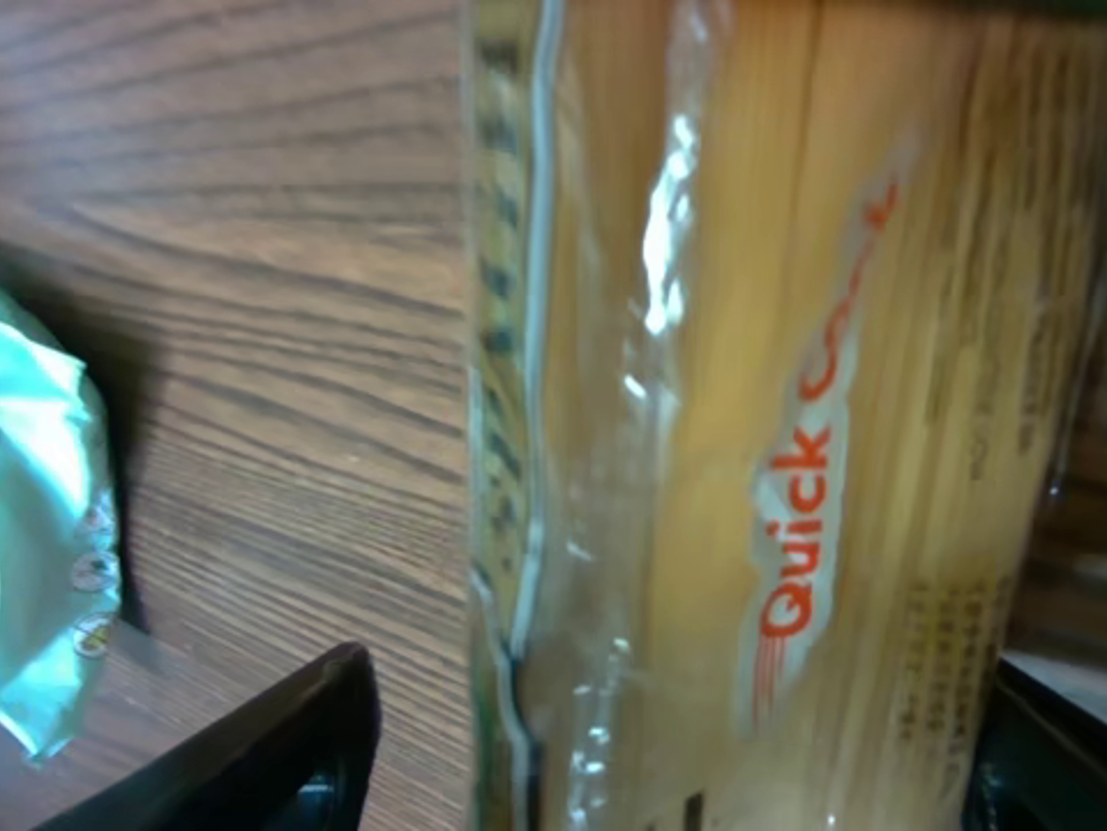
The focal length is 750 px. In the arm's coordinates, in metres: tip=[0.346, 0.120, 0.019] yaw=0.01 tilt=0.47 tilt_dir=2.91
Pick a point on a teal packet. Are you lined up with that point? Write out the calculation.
Teal packet: at (21, 497)
Spot straight below the gripper: (737, 580)
Offset right in the image ≈ -0.175 m
Offset up in the image ≈ -0.014 m, ignoring height (the point only appears above the landing spot because of the viewpoint)
Image right, in the arm's axes = (cos(yaw), sin(yaw)) = (cos(0.01), sin(0.01)) = (1.000, 0.010)
Image up, in the arm's axes = (-sin(yaw), cos(yaw)) = (-0.010, 1.000)
Move = offset right × image right + offset up × image up = -0.175 × (1.000, 0.010) + (-0.014) × (-0.010, 1.000) = (-0.175, -0.016) m
New position = tip + move = (0.346, 0.120) + (-0.175, -0.016) = (0.171, 0.104) m
Distance to move = √((-0.175)² + (-0.016)²) = 0.176 m
Lined up (within 0.02 m)? 0.176 ≥ 0.02, so no
